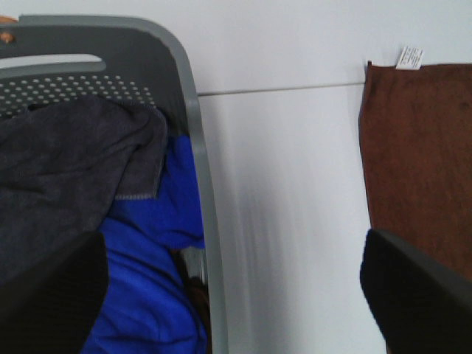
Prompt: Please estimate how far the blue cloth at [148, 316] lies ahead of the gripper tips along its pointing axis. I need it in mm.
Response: 164mm.

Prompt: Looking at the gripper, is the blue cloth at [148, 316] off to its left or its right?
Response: Left.

